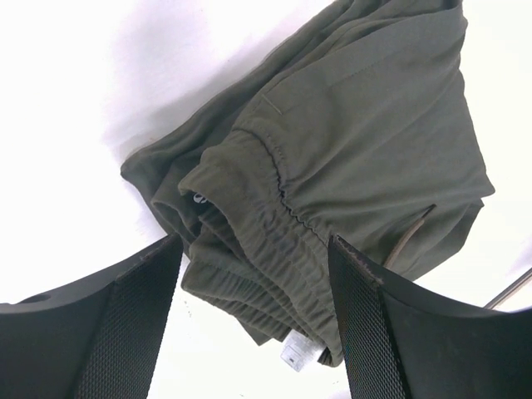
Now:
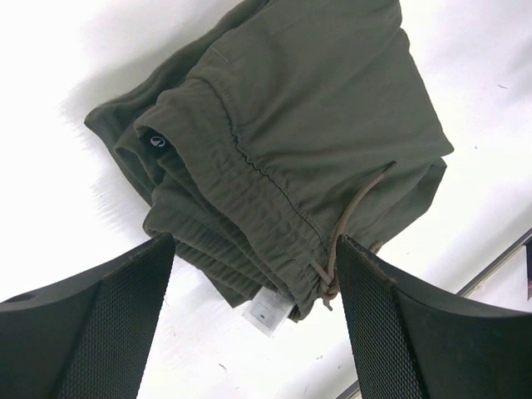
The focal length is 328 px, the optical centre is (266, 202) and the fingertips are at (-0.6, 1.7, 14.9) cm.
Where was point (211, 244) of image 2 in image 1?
[246, 292]
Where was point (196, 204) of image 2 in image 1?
[237, 260]
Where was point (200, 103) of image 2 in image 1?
[251, 162]
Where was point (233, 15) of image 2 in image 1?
[283, 53]
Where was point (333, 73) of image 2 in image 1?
[388, 123]
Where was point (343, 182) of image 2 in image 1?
[382, 228]
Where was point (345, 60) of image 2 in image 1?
[402, 109]
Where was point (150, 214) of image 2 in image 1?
[189, 274]
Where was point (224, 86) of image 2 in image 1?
[276, 143]
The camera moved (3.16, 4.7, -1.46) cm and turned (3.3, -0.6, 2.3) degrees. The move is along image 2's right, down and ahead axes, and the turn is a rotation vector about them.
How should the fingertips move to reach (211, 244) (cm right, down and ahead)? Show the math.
In image 1: (246, 292)
Lens distortion: small
With the camera's turn undone = (246, 292) rotated by (-3.3, 0.6, -2.3) degrees = (253, 313)
Disparity in y = 313 - 244 = 69 px
Pixels from centre = 313 - 202 = 111 px
Depth = (focal length * move down - pixels from centre * move ahead) / disparity = (328 * 4.7 - 111 * (-1.46)) / 69 = (1541.6 - (-162.06)) / 69 = 1703.66 / 69 = 24.7 cm
Right of the camera = (x - centre x) * depth / focal length = (211 - 266) * 24.7 / 328 = -4.1 cm
Down from the camera = (y - centre y) * depth / focal length = (244 - 202) * 24.7 / 328 = 3.2 cm
Offset = (right, down, depth) - fingertips = (-4.1, 3.2, 24.7) - (-0.6, 1.7, 14.9) = (-3.5, 1.5, 9.8) cm
Between the fingers? no
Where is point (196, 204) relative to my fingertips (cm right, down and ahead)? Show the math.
In image 1: (237, 260)
Lens distortion: small
With the camera's turn undone = (237, 260) rotated by (-3.3, 0.6, -2.3) degrees = (243, 281)
Disparity in y = 281 - 204 = 77 px
Pixels from centre = 281 - 202 = 79 px
Depth = (focal length * move down - pixels from centre * move ahead) / disparity = (328 * 4.7 - 79 * (-1.46)) / 77 = (1541.6 - (-115.34)) / 77 = 1656.94 / 77 = 21.5 cm
Right of the camera = (x - centre x) * depth / focal length = (196 - 266) * 21.5 / 328 = -4.6 cm
Down from the camera = (y - centre y) * depth / focal length = (204 - 202) * 21.5 / 328 = 0.1 cm
Offset = (right, down, depth) - fingertips = (-4.6, 0.1, 21.5) - (-0.6, 1.7, 14.9) = (-4.0, -1.6, 6.6) cm
Between the fingers? no
